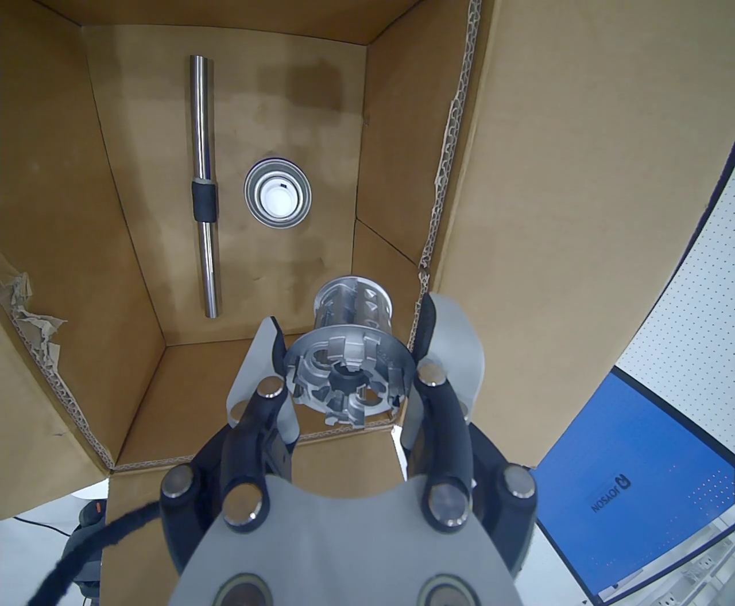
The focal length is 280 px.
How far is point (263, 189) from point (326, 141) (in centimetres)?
11.9

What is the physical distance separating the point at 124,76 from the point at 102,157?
0.066m

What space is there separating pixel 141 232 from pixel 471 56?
0.974 feet

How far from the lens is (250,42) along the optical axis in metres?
0.204

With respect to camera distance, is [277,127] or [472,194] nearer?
[472,194]

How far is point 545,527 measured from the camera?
208.2cm

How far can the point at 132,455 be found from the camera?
21.5 centimetres

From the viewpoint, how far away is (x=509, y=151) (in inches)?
5.37

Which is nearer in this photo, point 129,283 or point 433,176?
point 433,176

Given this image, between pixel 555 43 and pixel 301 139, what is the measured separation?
202 millimetres

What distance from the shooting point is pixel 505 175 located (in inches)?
5.59

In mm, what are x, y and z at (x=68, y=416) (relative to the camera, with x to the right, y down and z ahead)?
(-179, 69, 165)

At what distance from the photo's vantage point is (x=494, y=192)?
147 mm

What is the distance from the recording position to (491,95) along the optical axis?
0.418ft

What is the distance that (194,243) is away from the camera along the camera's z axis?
274mm

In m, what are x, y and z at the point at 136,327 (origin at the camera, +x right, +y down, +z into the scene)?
(-0.207, 0.021, 0.260)

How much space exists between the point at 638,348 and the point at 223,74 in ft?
7.822

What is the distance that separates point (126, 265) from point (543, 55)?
0.337m

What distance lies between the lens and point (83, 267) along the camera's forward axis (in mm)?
189

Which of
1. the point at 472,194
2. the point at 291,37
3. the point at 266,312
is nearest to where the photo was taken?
the point at 472,194

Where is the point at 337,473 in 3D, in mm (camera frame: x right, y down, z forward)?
(-14, 137, 225)

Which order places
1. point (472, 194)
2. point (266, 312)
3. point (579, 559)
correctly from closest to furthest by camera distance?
point (472, 194) < point (266, 312) < point (579, 559)
